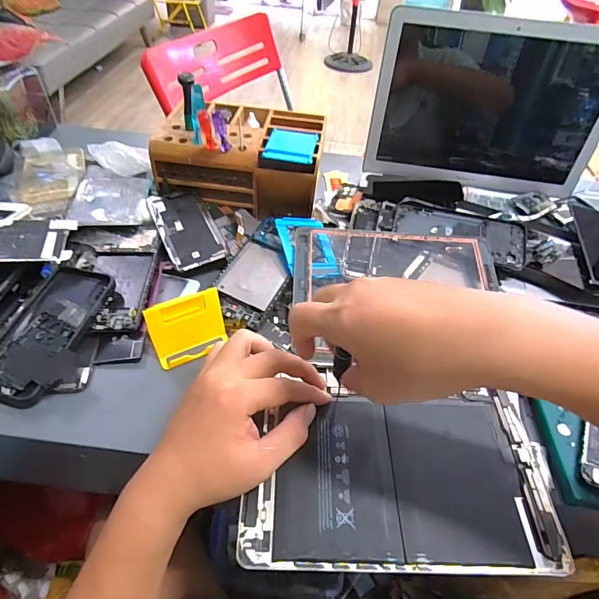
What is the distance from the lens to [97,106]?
2.252m

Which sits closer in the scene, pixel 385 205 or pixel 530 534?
pixel 530 534

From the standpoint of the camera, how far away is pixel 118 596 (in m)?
0.271

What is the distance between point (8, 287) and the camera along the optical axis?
41.5 centimetres

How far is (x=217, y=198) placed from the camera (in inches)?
21.13

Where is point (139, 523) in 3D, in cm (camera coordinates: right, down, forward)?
(-11.0, 15.4, 27.7)

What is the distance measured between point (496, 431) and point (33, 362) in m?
0.419

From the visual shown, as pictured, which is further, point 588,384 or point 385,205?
point 385,205

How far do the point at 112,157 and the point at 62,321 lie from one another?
25.2 centimetres

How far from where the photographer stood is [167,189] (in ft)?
1.721

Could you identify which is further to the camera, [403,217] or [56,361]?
[403,217]

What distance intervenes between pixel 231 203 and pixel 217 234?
0.069 m

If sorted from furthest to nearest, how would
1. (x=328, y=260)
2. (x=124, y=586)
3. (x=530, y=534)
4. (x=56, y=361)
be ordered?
(x=328, y=260) → (x=56, y=361) → (x=530, y=534) → (x=124, y=586)

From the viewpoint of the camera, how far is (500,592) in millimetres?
876

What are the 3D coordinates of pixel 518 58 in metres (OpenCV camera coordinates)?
(1.186, -1.303, 2.175)

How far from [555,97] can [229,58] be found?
1.709 meters

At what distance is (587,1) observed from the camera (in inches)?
74.88

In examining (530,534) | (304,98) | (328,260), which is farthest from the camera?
(304,98)

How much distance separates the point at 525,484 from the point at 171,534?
0.906 feet

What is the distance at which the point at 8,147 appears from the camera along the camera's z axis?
0.578 m

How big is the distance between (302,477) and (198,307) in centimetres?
18.4

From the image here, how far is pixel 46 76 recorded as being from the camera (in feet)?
6.366

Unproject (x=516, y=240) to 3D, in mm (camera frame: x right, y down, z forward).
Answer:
(272, -74, 503)
